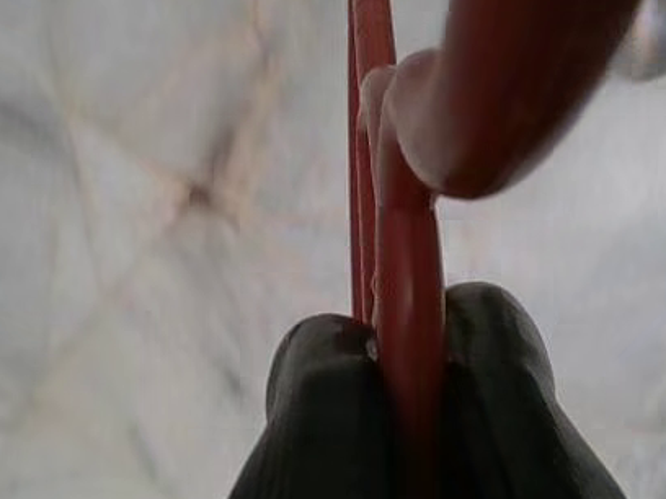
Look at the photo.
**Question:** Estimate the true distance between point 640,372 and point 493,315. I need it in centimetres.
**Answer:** approx 65.8 centimetres

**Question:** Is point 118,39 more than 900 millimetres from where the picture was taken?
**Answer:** No

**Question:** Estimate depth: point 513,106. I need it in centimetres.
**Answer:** It's roughly 6.9 centimetres from the lens.

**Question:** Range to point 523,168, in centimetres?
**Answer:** Maybe 7.4 centimetres.

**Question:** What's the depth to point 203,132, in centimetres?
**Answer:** 63.0 centimetres or so.

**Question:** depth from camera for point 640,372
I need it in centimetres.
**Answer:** Depth: 65.4 centimetres.

